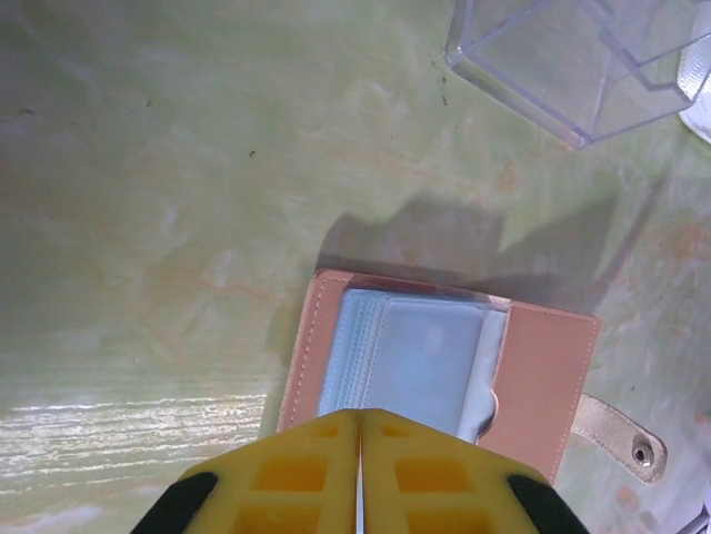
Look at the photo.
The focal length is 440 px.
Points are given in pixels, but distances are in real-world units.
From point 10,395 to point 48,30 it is 0.08 m.
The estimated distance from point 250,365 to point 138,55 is 0.09 m.
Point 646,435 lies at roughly 0.19 m from the camera.
